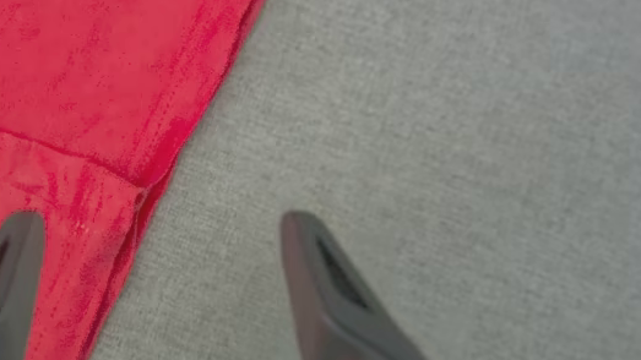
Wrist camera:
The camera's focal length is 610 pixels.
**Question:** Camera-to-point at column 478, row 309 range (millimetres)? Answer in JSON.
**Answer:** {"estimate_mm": 215}

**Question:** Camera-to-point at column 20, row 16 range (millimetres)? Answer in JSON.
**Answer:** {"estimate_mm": 185}

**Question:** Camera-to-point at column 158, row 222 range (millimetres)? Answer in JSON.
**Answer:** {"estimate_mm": 189}

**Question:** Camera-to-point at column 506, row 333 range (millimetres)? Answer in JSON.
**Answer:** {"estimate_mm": 216}

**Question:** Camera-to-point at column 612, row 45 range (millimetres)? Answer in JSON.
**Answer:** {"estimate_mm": 247}

